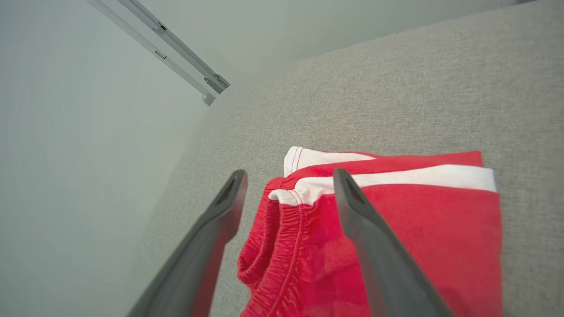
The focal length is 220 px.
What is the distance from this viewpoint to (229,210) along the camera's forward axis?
0.277 ft

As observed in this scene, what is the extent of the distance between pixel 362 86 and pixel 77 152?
0.745 meters

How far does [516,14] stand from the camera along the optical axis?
200 millimetres

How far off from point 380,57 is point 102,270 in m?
0.839

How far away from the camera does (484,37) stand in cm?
20.2

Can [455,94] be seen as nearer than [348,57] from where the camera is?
Yes

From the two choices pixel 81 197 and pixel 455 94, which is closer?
pixel 455 94

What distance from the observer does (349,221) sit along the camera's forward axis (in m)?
0.083

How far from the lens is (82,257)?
573 mm

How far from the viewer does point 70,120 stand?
0.574 m

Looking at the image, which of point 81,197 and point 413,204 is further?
point 81,197

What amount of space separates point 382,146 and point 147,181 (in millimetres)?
766

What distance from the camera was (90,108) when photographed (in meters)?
0.609

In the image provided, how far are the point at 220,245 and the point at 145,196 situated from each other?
2.568 feet

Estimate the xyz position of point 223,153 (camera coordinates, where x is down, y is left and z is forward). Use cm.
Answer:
(-0.6, 9.6, 35.9)

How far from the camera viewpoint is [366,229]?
0.241 feet

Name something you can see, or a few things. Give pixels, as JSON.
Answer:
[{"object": "shorts", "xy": [396, 229]}]

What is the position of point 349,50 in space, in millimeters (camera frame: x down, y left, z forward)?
(-160, -101, 322)
